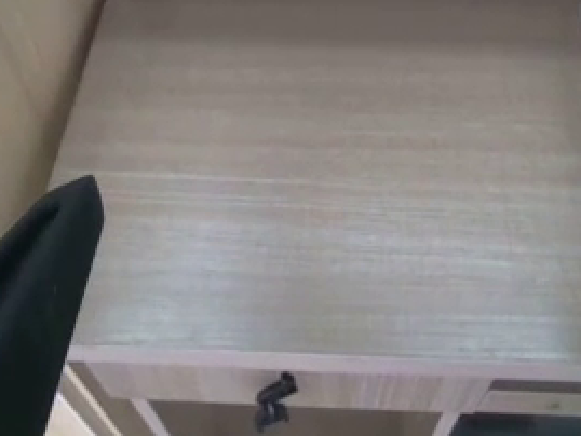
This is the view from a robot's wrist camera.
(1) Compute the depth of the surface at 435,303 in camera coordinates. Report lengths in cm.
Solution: 45.1 cm
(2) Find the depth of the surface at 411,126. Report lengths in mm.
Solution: 534 mm
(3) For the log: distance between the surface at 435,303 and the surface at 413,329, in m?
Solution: 0.024 m
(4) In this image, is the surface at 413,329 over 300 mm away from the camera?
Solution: yes
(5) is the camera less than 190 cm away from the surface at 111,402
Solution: yes
